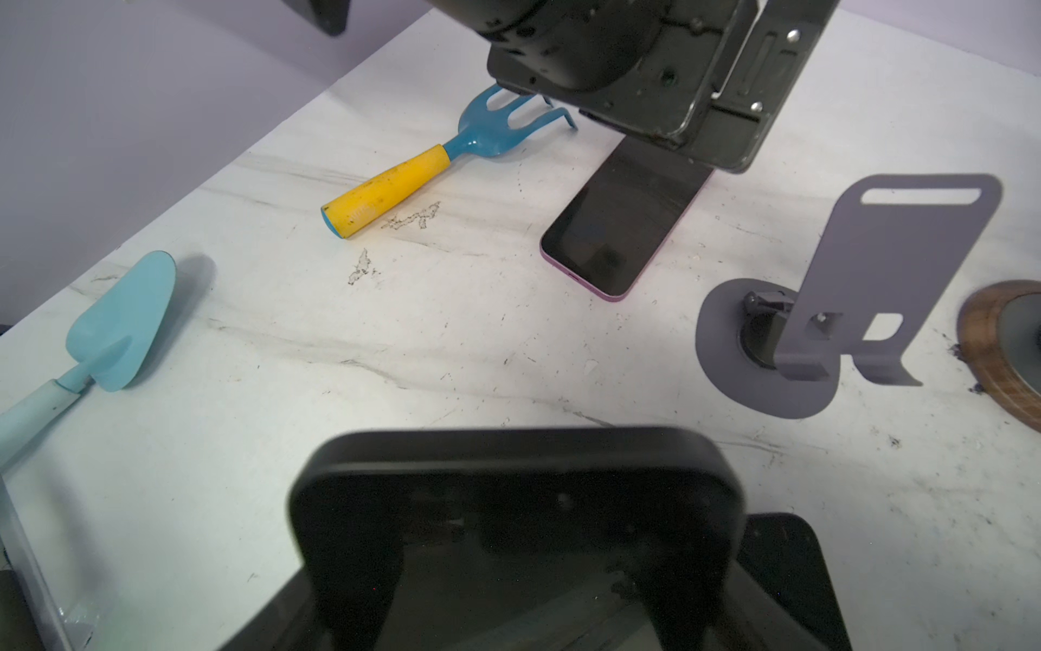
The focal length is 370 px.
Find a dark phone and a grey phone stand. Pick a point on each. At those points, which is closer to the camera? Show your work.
Dark phone: at (616, 222), depth ≈ 26.0 cm
Grey phone stand: at (905, 234), depth ≈ 14.3 cm
Comparison: 14.3 < 26.0
Closer: grey phone stand
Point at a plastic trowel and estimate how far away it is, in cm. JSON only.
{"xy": [110, 337], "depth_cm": 24.8}
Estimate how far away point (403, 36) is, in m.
0.375
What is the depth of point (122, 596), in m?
0.197
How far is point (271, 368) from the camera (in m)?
0.243
